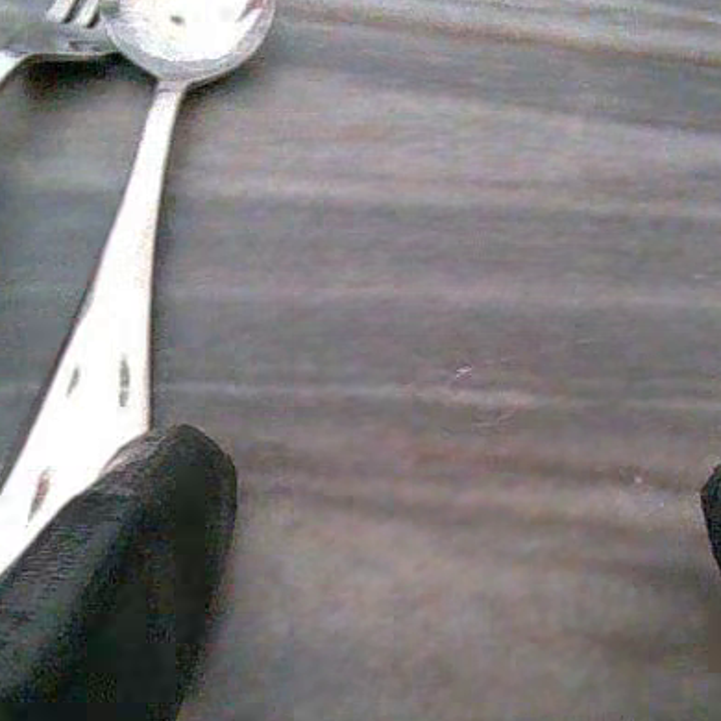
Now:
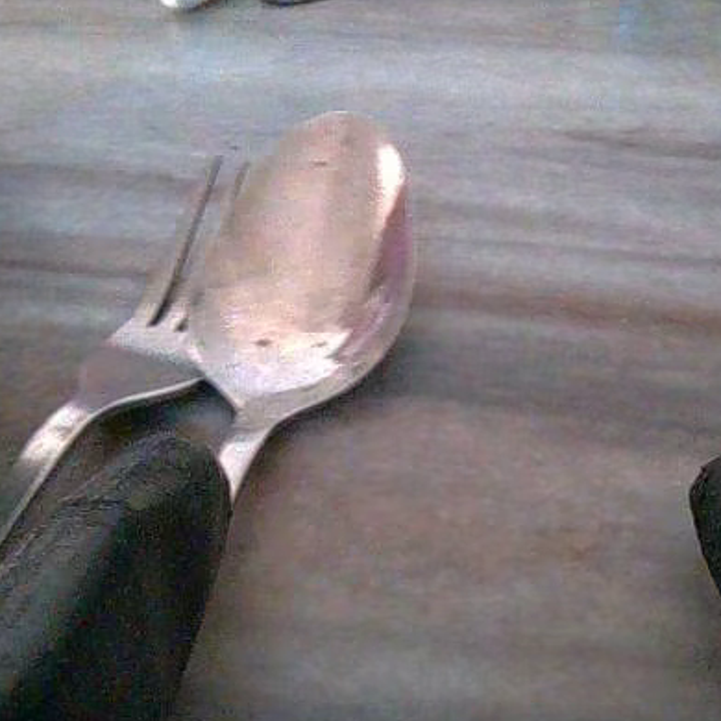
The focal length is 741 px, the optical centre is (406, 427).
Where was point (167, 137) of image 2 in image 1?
out of view
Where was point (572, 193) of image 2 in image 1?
out of view
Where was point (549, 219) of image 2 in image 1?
out of view
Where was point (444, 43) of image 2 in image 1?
out of view
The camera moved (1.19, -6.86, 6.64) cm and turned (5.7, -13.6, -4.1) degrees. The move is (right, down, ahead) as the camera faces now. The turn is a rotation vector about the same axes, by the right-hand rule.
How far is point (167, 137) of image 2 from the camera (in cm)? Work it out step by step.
Match in image 1: out of view, so can't triangulate
Estimated depth ≈ 17.9 cm
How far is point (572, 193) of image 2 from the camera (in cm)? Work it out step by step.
Match in image 1: out of view, so can't triangulate
Estimated depth ≈ 15.9 cm
